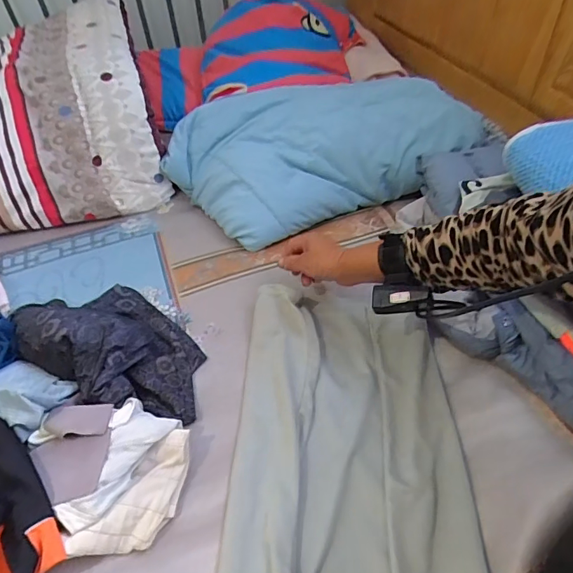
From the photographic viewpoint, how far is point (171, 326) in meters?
0.680

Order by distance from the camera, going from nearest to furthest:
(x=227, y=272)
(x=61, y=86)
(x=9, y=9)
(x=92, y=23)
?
(x=227, y=272), (x=61, y=86), (x=92, y=23), (x=9, y=9)

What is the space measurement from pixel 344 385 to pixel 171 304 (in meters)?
0.299

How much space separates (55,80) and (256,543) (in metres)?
0.843

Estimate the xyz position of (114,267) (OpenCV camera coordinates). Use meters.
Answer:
(-0.290, -0.032, 0.770)

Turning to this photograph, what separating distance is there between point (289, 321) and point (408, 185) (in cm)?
34.8

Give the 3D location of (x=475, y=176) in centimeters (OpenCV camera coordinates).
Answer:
(29.3, -17.1, 70.9)

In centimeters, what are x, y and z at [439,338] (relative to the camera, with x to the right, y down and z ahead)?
(21.3, 7.2, 63.4)

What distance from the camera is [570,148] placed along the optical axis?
578mm

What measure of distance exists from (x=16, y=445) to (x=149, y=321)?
23.6 centimetres

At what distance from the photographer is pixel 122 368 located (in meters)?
0.599

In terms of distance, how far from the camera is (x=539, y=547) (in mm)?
460

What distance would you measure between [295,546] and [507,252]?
367 mm

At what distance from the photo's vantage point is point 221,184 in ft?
2.694

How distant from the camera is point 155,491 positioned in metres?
0.506

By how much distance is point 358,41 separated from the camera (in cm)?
115.2

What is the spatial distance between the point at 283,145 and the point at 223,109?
0.186 m

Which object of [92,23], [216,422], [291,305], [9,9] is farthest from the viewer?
[9,9]

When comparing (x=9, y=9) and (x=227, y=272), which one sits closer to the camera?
(x=227, y=272)

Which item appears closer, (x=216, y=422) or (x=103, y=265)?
(x=216, y=422)

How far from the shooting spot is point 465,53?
38.22 inches

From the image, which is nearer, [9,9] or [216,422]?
[216,422]

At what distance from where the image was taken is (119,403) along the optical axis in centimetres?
58.2
